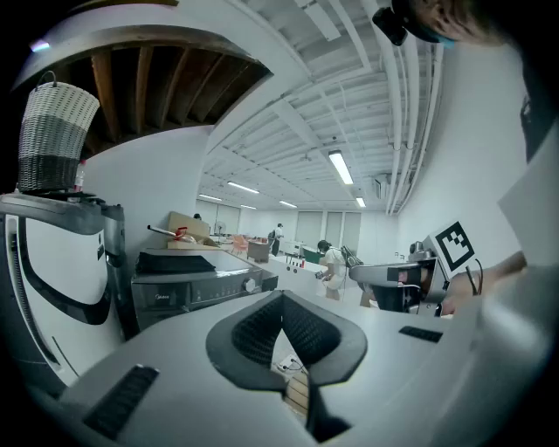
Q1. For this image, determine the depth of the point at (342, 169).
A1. 7.0 feet

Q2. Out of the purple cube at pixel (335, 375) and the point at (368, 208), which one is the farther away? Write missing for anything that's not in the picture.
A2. missing

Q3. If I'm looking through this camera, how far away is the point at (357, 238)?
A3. 16.5 feet

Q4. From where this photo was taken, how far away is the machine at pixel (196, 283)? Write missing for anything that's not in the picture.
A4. 1.4 feet

